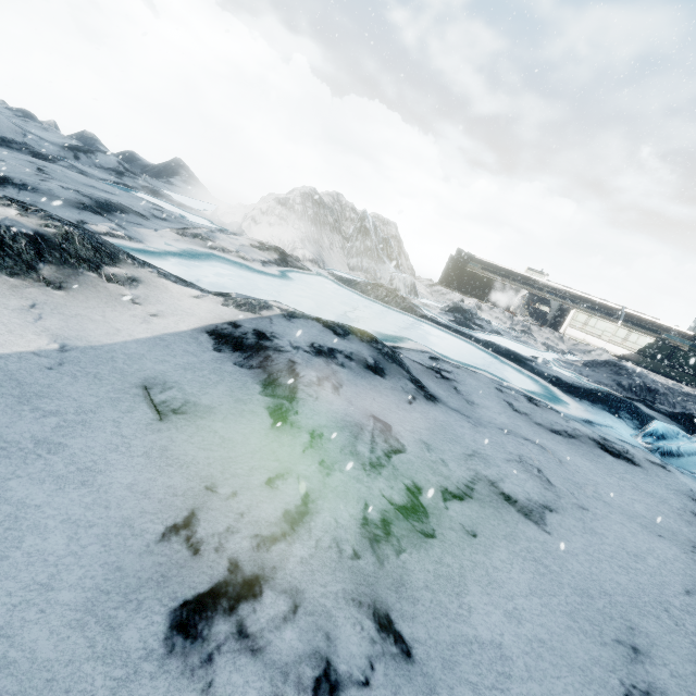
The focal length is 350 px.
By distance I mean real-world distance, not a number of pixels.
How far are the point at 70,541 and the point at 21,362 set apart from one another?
8.33ft

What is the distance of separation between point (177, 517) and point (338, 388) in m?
3.31

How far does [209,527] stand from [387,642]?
166 centimetres

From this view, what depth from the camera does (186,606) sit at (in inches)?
93.3

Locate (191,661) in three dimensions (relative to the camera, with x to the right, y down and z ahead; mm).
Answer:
(-936, 1882, 2088)

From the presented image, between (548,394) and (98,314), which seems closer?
(98,314)

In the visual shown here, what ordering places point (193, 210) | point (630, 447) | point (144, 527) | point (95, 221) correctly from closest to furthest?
point (144, 527), point (630, 447), point (95, 221), point (193, 210)

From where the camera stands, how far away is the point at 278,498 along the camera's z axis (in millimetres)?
3457

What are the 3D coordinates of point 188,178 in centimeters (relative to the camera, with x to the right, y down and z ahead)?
(-2212, -2348, 4831)

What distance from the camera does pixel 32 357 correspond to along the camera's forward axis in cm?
414

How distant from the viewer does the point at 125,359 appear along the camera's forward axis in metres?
4.82

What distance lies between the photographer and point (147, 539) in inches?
108

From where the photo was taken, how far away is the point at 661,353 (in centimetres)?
3228

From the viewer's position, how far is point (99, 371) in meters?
4.40

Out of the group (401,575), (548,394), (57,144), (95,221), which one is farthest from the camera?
(57,144)

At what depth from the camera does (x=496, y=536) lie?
426 cm

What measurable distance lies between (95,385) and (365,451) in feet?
11.2

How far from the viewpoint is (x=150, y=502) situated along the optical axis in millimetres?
3076

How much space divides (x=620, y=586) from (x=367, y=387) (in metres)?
4.32

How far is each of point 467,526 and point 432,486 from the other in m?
0.59

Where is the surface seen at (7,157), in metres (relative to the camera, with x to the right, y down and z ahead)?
(-17.08, -9.56, 17.44)

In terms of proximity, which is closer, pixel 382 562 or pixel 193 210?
pixel 382 562
